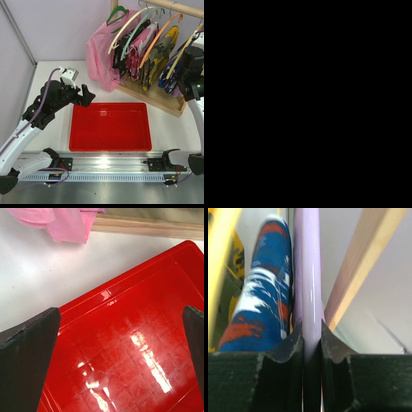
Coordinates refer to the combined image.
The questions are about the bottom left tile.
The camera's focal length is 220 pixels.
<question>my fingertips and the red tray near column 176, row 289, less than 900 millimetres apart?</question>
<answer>Yes</answer>
